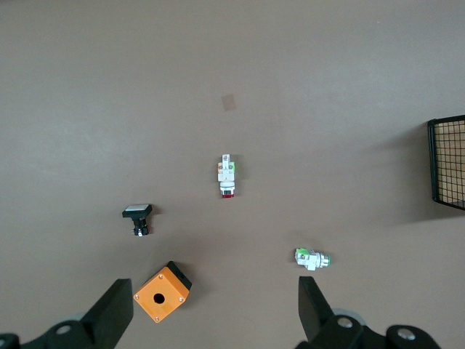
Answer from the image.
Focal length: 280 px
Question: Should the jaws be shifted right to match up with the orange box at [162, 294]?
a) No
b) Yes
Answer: a

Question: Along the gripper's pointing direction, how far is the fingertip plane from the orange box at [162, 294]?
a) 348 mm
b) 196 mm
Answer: a

